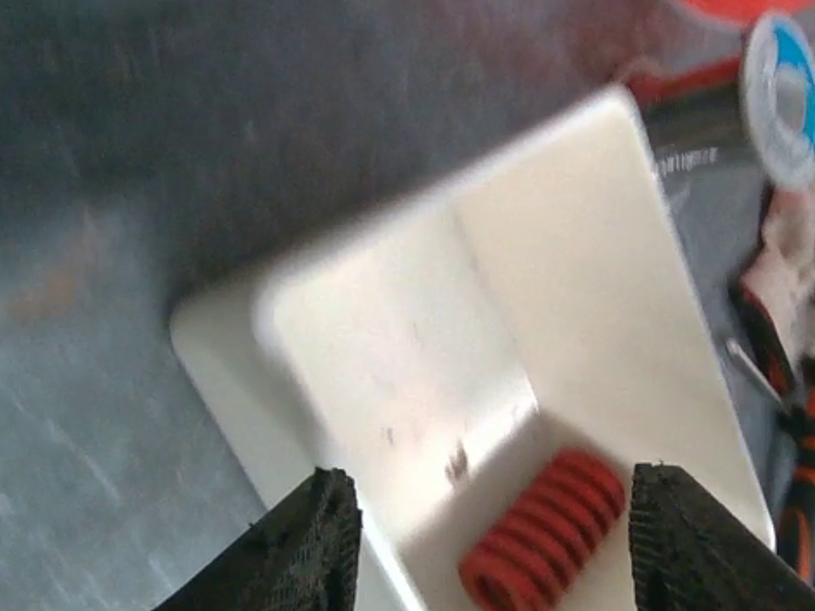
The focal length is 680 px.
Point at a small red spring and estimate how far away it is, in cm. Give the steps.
Position in the image: (521, 566)
Edge pixels: (508, 507), (581, 568)
Apparent span = √((581 - 508)² + (568 - 507)²) = 95 px
Actual span ≈ 2.9 cm
Distance = focal length · actual span / apparent span = 680 · 2.9 / 95 = 20.8 cm
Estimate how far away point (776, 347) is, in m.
0.33
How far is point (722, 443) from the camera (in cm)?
19.6
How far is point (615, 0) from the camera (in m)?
0.28
